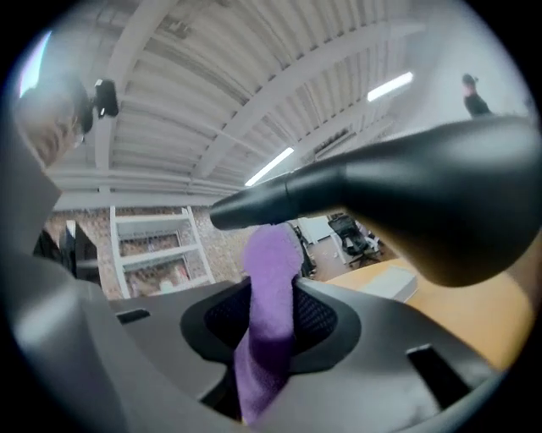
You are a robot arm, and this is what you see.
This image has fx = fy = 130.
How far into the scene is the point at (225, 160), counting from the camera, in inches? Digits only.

95.0

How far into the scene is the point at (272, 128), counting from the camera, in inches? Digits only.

83.0

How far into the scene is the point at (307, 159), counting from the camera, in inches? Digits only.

145.4

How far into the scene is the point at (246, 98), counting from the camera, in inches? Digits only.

54.5

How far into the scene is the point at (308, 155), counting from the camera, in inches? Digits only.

136.6

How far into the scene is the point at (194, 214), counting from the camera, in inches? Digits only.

88.8

